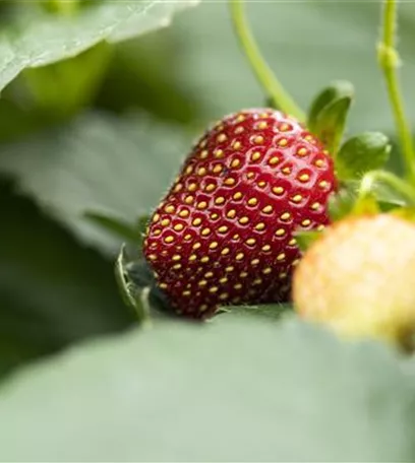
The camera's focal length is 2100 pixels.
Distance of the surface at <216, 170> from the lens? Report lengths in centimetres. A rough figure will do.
34 cm
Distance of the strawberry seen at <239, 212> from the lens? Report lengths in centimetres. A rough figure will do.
34 cm
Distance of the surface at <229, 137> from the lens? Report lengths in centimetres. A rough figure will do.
35 cm
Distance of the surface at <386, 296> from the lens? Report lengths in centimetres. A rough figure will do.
29 cm
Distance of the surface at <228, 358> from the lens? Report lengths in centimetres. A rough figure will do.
26 cm
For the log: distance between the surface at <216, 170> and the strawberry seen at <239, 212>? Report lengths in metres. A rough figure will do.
0.01 m
